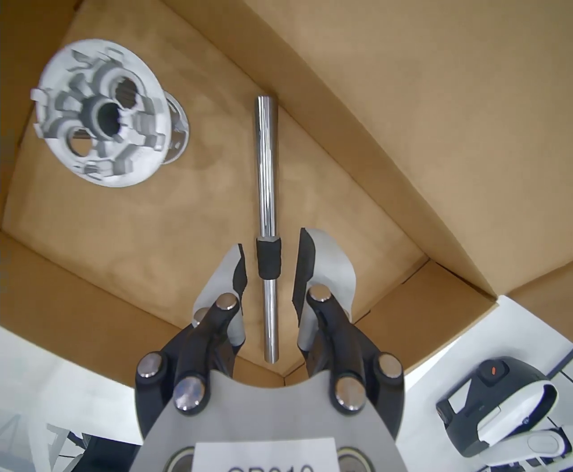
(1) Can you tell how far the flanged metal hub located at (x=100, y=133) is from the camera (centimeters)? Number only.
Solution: 8.9
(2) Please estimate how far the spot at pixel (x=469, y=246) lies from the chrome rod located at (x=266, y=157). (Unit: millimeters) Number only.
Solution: 128
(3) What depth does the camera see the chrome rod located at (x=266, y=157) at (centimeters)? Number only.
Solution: 13.2
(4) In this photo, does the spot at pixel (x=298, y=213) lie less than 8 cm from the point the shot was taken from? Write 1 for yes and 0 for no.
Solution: 0
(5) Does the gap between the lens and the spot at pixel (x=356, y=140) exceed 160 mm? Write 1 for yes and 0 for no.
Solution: 0
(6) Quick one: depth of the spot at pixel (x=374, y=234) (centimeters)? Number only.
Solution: 17.5
